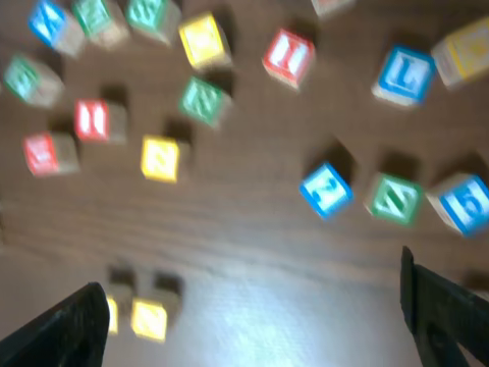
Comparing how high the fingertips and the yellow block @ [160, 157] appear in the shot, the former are lower.
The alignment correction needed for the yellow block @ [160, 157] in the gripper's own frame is 0.071 m to the left and 0.024 m down.
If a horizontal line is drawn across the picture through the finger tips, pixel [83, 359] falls below it.
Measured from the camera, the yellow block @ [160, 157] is 0.274 m away.
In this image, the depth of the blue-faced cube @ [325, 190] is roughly 0.248 m.
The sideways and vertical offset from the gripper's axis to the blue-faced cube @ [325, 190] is 0.060 m to the right and 0.038 m down.
